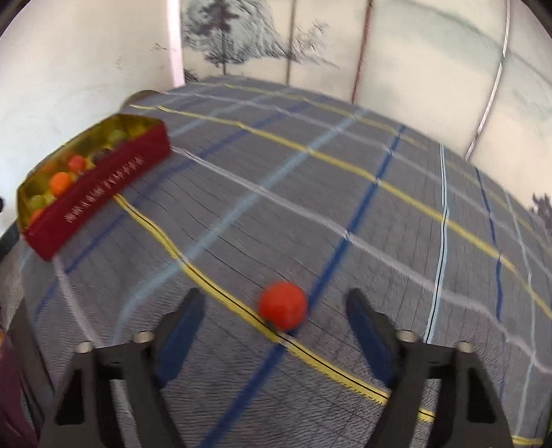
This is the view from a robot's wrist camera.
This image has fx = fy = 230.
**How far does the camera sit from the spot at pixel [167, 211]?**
20.9cm

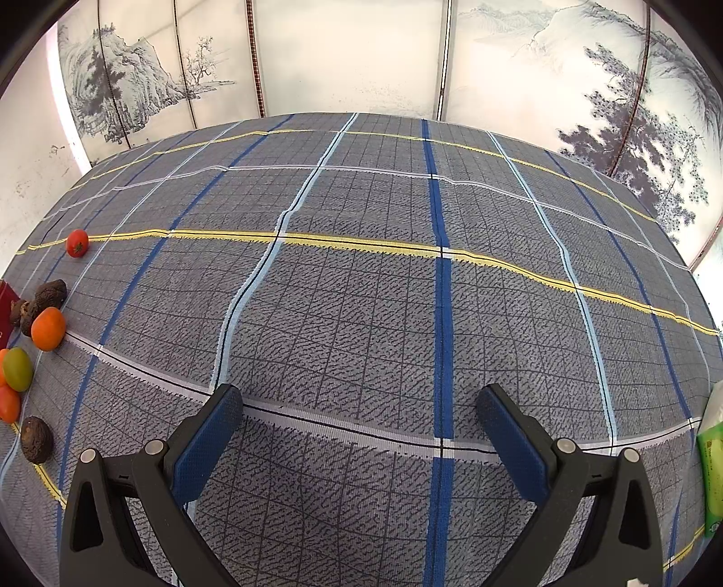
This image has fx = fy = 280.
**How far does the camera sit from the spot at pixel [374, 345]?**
12.7cm

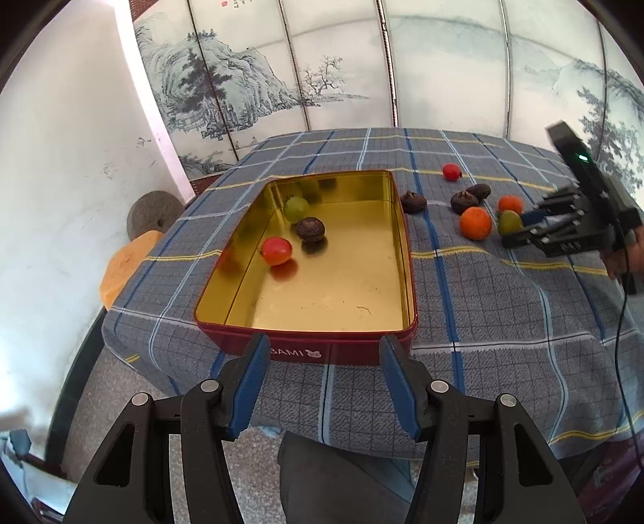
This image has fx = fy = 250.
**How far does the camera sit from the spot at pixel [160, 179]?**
139.4cm

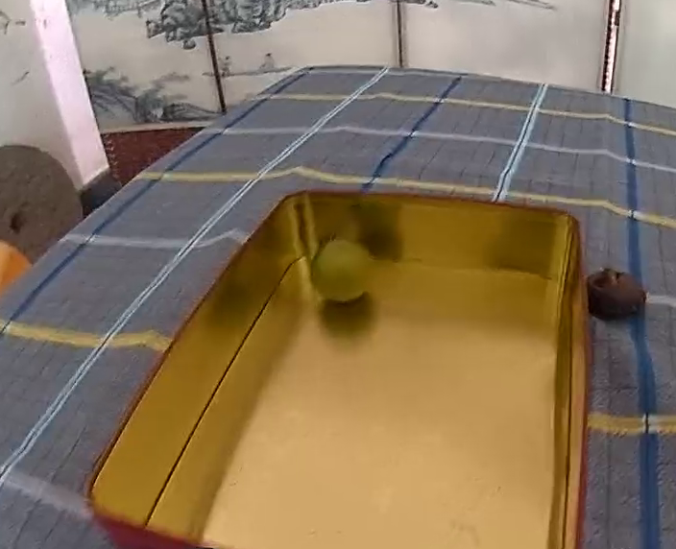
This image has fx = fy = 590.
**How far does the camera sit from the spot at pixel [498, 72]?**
110.6cm

